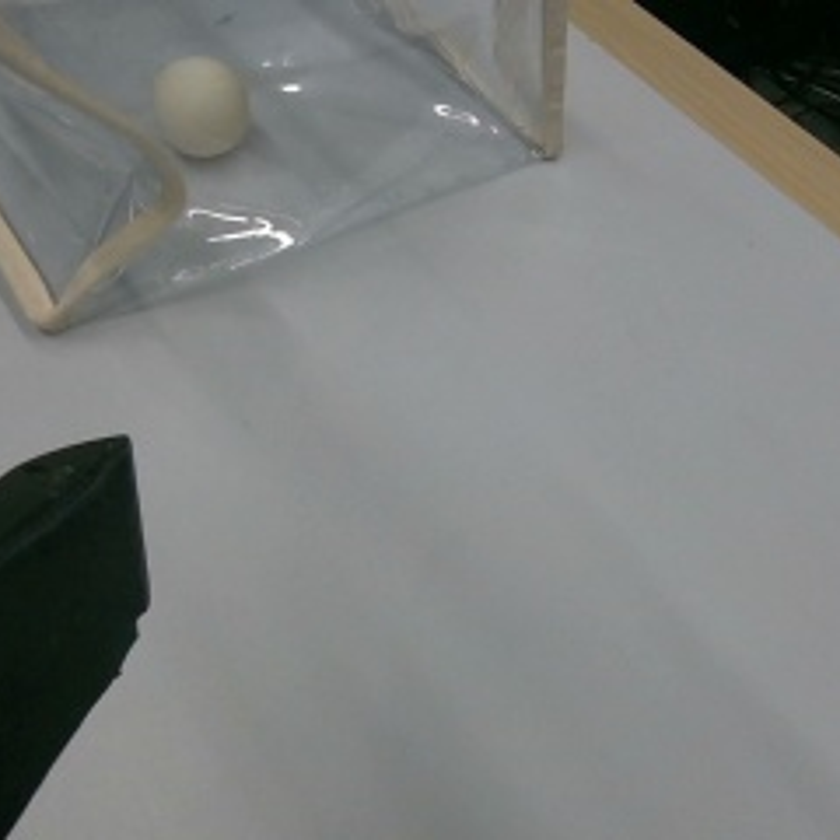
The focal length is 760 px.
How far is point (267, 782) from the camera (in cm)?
20.0
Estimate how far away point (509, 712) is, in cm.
22.1
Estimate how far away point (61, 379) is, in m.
0.257
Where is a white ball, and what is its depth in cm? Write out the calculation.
Location: (204, 110)
Edge pixels: (190, 57), (214, 155)
Apparent size = sqrt((214 - 190)^2 + (155 - 57)^2) = 101 px
Real size: about 4.0 cm
Distance = focal length * real size / apparent size = 760 * 4.0 / 101 = 30.1 cm
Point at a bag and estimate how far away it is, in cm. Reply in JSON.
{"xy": [390, 96], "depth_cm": 37.7}
